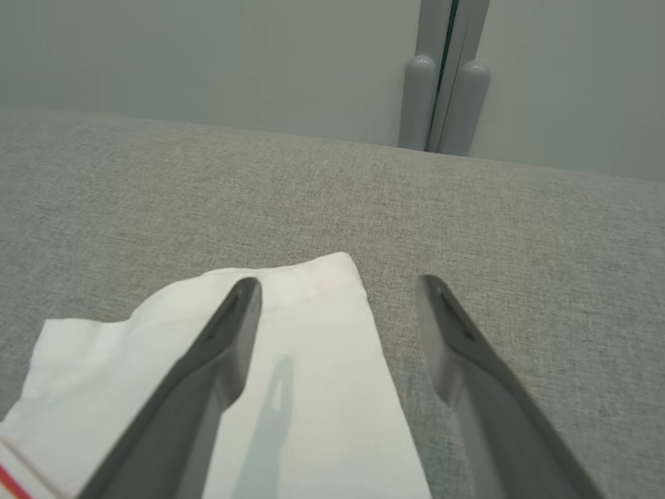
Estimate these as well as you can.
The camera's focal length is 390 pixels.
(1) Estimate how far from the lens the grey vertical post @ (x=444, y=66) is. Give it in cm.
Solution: About 51.9 cm from the camera.
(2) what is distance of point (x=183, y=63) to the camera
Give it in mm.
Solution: Roughly 583 mm from the viewpoint.
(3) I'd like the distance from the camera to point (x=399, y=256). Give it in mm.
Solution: That's 181 mm.
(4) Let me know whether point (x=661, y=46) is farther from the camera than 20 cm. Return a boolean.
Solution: true
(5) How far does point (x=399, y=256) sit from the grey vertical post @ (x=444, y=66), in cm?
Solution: Around 43.2 cm.
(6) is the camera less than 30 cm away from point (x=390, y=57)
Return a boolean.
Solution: false
